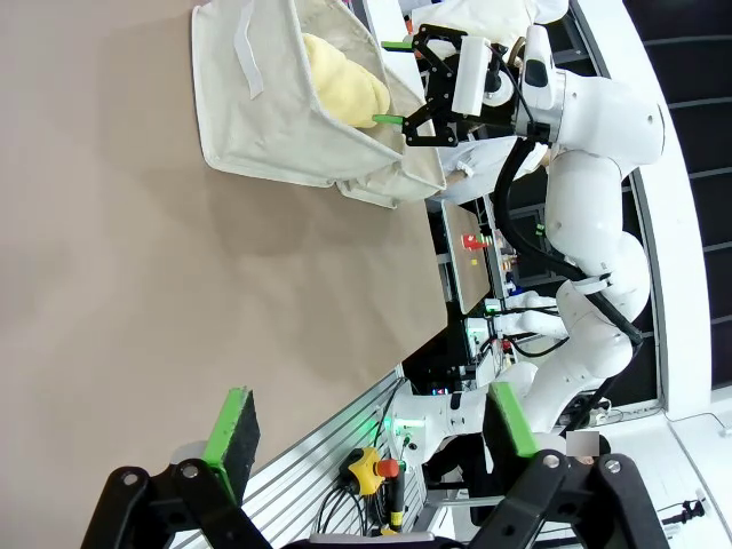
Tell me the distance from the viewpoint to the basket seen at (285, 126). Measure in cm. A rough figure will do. 36 centimeters
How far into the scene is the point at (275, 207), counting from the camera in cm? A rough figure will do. 50 centimeters
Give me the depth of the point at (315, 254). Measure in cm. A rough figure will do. 57 centimeters
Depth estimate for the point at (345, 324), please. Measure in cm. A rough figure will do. 61 centimeters
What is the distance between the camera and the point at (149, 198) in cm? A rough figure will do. 32 centimeters
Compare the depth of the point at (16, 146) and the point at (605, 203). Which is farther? The point at (605, 203)
